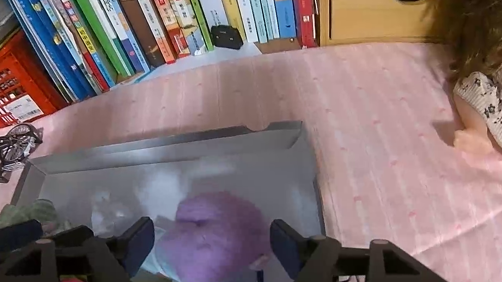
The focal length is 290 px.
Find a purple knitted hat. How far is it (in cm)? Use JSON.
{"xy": [219, 234], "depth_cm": 16.9}
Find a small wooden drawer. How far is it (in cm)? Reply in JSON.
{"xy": [359, 17], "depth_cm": 28.1}
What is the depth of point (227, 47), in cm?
36.5
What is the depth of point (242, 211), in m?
0.184
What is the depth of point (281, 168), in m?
0.231
